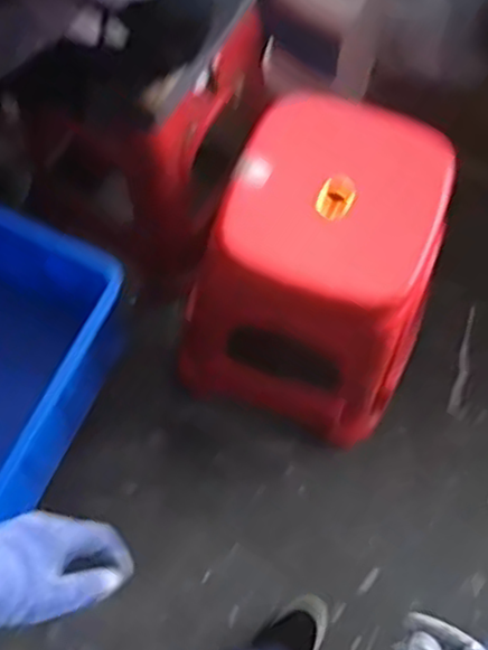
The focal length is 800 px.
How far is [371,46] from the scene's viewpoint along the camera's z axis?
152.8cm

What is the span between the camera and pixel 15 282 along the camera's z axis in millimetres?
1273

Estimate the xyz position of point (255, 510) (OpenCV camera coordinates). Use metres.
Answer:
(0.020, 0.357, 1.501)

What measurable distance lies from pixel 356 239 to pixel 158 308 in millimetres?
506

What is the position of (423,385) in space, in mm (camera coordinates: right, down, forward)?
(339, 124, 1575)

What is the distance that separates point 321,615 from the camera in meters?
1.396

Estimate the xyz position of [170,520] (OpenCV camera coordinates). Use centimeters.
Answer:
(-14.2, 37.9, 149.8)

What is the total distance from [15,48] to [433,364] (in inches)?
37.42

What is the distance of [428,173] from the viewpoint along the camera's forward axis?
118.9 centimetres

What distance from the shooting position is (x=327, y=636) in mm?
1430

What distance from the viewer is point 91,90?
1.131 m

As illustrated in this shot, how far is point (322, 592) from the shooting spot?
1460 mm

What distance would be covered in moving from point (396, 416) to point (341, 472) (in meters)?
0.149

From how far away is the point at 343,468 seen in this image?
1.495 m

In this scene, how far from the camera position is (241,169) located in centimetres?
119.9
